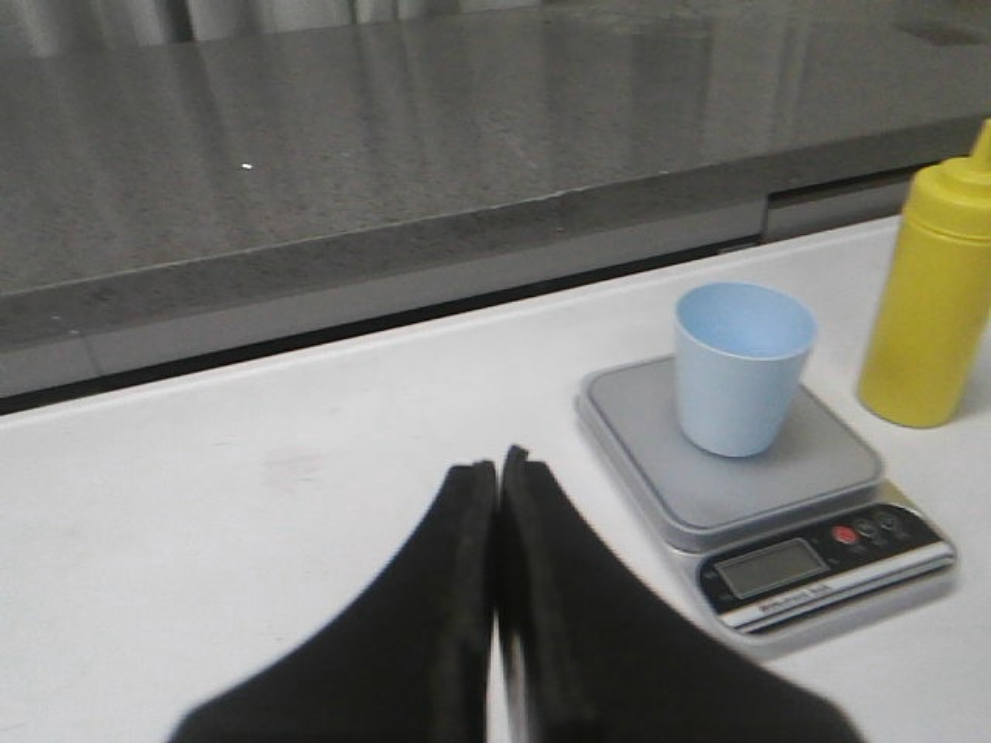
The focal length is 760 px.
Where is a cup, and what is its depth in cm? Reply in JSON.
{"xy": [745, 339], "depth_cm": 44.8}
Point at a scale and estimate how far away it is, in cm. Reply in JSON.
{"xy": [793, 540], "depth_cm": 41.8}
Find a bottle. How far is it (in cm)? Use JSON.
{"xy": [931, 321], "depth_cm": 47.4}
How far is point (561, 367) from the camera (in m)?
0.581
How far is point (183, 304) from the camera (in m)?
0.552
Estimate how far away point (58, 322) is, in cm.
52.9
